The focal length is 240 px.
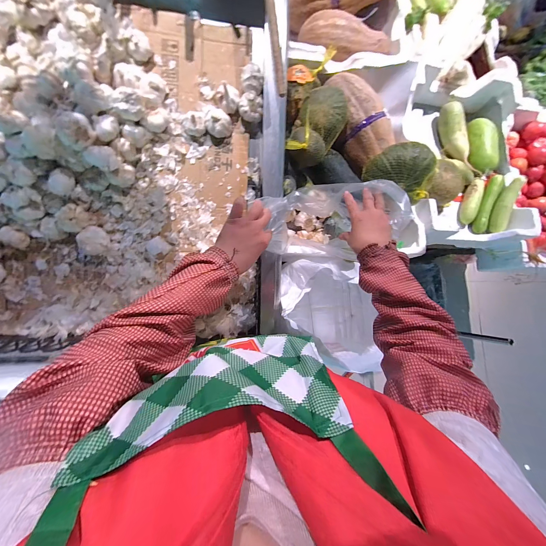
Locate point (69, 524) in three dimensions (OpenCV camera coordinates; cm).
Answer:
(-11.1, 13.7, 13.3)

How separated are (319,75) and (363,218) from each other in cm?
54.4

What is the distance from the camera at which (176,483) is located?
0.16 m

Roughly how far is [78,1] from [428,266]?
4.984ft

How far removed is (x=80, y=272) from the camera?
0.58 m

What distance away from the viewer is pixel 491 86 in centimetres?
85.3

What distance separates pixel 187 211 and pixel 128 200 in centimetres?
13.6

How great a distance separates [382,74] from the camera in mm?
758

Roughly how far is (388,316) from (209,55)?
70.2cm

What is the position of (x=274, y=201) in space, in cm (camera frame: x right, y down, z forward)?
(0.3, -16.0, 54.2)

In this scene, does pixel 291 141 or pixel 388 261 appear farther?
pixel 291 141

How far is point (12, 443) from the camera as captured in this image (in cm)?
18.3

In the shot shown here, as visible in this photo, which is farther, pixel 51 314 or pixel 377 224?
pixel 51 314

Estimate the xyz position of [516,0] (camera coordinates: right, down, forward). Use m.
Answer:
(1.028, -1.154, 1.028)

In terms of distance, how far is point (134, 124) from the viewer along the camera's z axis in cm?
52.9

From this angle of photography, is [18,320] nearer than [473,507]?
No

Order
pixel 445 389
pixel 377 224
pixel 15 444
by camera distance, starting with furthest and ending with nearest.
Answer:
pixel 377 224, pixel 445 389, pixel 15 444

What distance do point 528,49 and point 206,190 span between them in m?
1.62

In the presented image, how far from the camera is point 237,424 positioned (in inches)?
7.58

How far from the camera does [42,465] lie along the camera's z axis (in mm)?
174

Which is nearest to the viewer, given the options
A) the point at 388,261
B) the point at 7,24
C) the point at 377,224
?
the point at 388,261

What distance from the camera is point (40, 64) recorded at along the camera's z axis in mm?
503

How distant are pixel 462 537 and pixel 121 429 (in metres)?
0.24
